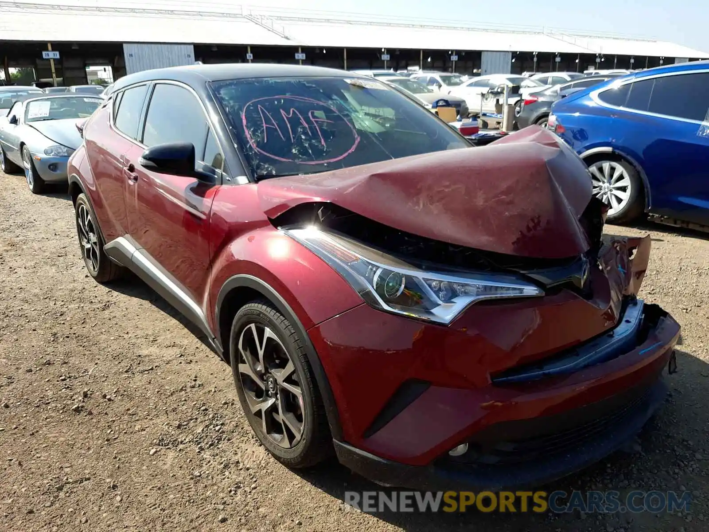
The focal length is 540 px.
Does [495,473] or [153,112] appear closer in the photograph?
[495,473]

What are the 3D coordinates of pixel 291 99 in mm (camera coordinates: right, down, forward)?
(-348, -920, 2982)

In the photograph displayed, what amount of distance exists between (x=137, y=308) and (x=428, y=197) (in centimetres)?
290

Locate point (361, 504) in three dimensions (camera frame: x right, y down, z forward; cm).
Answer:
(3, 98, 221)

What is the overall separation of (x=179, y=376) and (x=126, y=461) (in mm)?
731

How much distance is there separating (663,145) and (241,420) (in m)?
4.58

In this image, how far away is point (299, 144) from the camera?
2.75m

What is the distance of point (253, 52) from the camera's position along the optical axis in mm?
37438

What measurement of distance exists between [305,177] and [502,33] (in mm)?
60675

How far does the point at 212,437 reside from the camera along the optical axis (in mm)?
2643

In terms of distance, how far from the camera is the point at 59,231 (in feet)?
20.3

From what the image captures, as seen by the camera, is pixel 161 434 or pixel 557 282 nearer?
pixel 557 282

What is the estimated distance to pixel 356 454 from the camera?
191 cm

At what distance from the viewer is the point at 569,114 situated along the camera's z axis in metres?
5.95

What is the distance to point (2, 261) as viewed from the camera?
5.17 meters

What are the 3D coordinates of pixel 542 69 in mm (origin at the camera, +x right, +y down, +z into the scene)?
(18924, -19818, 54562)

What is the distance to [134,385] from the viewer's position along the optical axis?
310 cm

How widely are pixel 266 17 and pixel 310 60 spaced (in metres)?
5.00

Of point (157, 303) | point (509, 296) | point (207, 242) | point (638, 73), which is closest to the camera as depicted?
point (509, 296)

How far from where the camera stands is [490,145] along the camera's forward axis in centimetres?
257

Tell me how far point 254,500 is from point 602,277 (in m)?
1.69

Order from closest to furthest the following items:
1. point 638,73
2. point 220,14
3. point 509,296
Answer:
point 509,296
point 638,73
point 220,14
